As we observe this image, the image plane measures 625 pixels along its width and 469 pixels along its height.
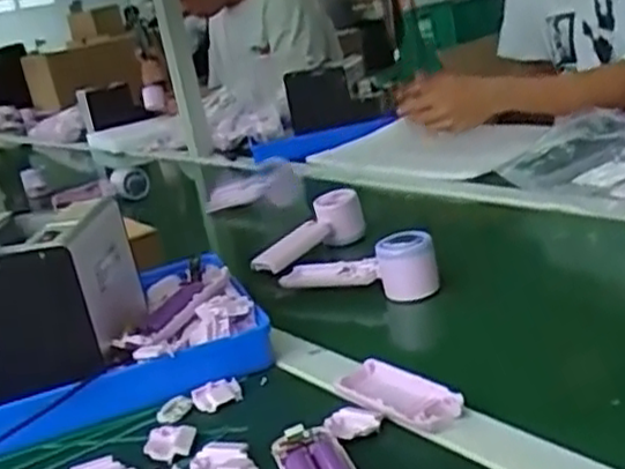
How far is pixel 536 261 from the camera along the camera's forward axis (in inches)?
48.33

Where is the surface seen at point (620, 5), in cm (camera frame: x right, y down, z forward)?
(46.5, -34.5, 121.3)

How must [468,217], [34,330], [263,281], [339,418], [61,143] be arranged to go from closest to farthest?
[339,418] → [34,330] → [263,281] → [468,217] → [61,143]

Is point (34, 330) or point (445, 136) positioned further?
point (445, 136)

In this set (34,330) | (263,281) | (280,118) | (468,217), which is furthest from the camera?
(280,118)

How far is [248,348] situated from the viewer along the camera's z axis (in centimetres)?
66.9

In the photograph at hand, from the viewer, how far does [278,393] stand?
0.657 metres

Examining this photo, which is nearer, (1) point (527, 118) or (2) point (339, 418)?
(2) point (339, 418)

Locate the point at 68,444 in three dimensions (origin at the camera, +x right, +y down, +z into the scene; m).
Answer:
(-0.189, 0.163, 0.623)

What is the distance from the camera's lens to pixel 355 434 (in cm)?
56.2

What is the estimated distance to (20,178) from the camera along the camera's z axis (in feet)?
4.779

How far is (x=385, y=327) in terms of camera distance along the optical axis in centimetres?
81.8

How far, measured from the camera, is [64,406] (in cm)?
61.9

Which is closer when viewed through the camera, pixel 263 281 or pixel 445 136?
pixel 263 281

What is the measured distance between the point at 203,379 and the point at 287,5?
1.456 m

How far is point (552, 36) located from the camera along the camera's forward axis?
136.3 cm

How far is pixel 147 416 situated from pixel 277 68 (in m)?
1.001

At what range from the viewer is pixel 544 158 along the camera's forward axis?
1012mm

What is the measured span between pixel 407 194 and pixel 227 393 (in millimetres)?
602

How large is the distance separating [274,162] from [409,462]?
2.116ft

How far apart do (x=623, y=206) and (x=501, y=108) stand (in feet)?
1.452

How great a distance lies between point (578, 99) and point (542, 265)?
0.255m

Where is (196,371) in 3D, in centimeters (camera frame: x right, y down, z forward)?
(-9.5, 11.2, 65.8)
